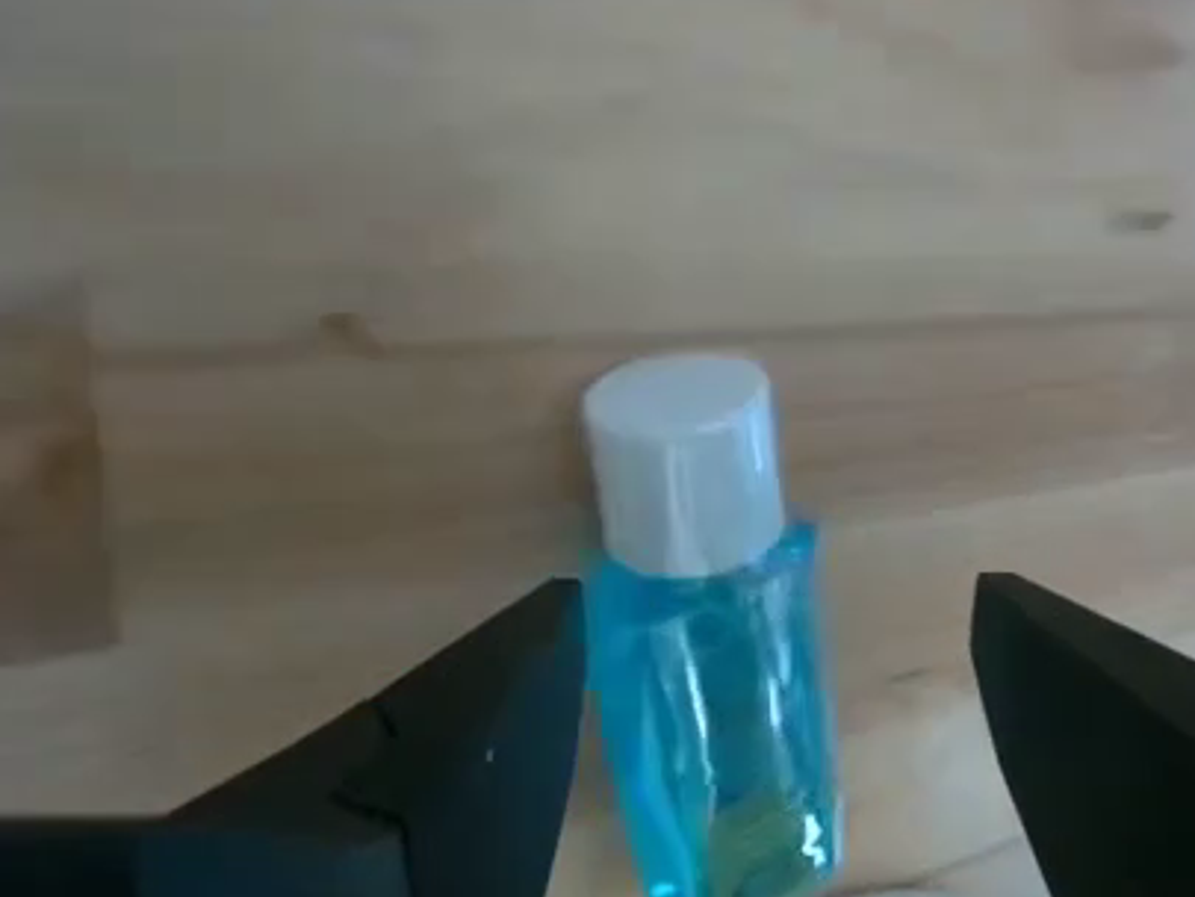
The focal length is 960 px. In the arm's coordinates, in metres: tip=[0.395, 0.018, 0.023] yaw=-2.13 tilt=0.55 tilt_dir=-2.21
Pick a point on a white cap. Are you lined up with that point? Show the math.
White cap: at (680, 408)
Spot straight below the gripper: (744, 559)
Gap right in the image ≈ -0.005 m
Gap up in the image ≈ 0.019 m
Image right, in the arm's axes = (cos(yaw), sin(yaw)) = (cos(-2.13), sin(-2.13)) = (-0.531, -0.848)
Image up, in the arm's axes = (-sin(yaw), cos(yaw)) = (0.848, -0.531)
Move = gap right * image right + gap up * image up = -0.005 * (-0.531, -0.848) + 0.019 * (0.848, -0.531) = (0.019, -0.006) m
Goal = tip + move = (0.395, 0.018) + (0.019, -0.006) = (0.414, 0.012) m
Length of the move = sqrt(0.019^2 + (-0.006)^2) = 0.01992 m
Lined up (within 0.02 m)? 0.01992 < 0.02, so yes
